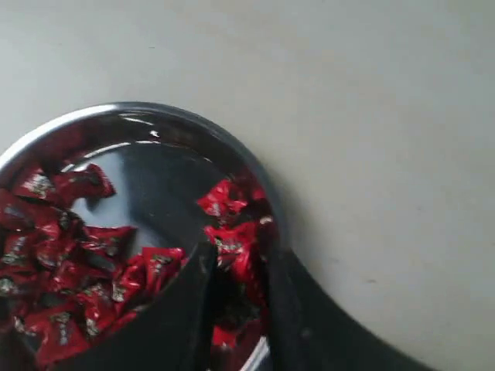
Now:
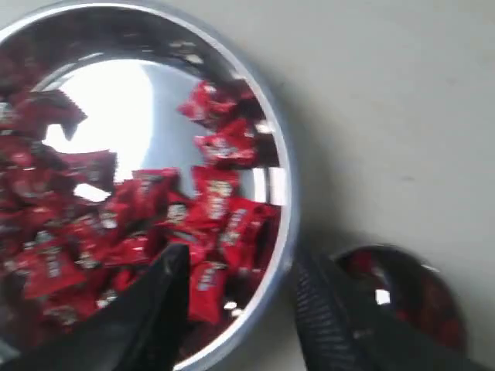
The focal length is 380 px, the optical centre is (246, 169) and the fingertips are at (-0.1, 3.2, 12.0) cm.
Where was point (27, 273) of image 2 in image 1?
[38, 337]
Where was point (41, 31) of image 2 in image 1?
[90, 122]
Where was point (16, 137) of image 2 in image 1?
[47, 208]
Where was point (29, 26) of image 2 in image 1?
[81, 119]
